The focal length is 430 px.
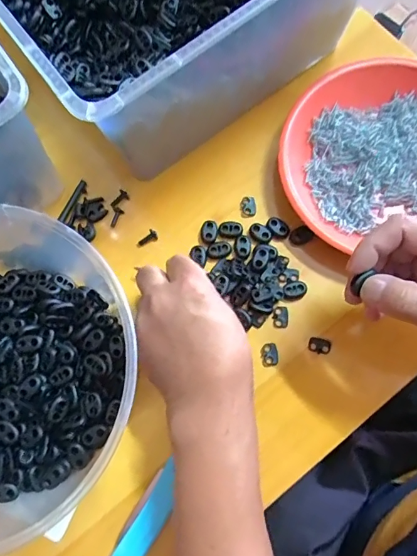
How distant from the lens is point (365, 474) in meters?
0.408

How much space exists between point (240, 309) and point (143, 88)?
7.38 inches

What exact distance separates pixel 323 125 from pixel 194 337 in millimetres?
241

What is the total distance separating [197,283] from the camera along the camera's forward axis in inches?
11.98

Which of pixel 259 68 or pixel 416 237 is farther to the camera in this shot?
pixel 259 68

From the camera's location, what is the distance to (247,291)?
371 mm

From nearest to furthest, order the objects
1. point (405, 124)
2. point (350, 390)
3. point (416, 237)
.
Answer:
point (416, 237) < point (350, 390) < point (405, 124)

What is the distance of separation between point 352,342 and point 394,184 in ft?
0.479

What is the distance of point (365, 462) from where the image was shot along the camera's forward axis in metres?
0.410

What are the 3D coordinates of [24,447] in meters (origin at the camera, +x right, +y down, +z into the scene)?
(-0.143, 0.132, 0.333)

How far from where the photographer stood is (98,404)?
34.6cm

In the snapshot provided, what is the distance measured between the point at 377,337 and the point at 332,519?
16.9 cm

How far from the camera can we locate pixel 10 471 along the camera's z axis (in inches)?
12.90

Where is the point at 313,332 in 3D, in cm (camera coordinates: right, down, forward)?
(9.0, 4.7, 37.0)

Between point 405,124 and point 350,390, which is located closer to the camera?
point 350,390

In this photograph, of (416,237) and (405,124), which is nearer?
(416,237)

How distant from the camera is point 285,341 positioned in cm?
36.8

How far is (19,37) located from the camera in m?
0.292

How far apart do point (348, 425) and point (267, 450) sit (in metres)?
0.069

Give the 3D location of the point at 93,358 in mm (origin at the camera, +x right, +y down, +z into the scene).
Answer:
(-92, 64, 345)

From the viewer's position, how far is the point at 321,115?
0.404 m

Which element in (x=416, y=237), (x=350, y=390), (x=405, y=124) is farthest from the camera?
(x=405, y=124)
